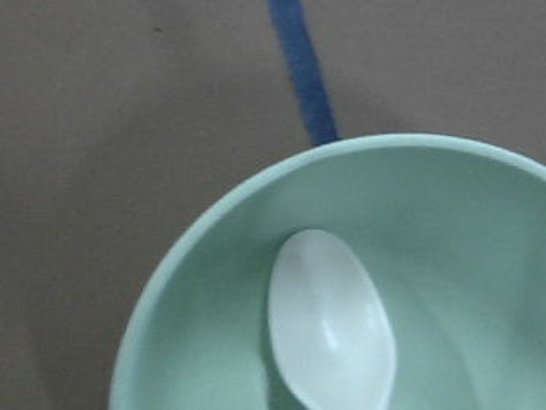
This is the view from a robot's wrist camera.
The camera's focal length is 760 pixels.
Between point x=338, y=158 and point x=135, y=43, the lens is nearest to point x=338, y=158.
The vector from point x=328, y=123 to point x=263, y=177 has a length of 5.9 centimetres.
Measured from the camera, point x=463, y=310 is 22.2 centimetres away.
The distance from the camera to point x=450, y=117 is 22.3 centimetres.
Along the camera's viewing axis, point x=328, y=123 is 22.2 centimetres out.
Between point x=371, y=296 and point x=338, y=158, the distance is 5.6 centimetres.
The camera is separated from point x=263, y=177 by 16.8 centimetres.
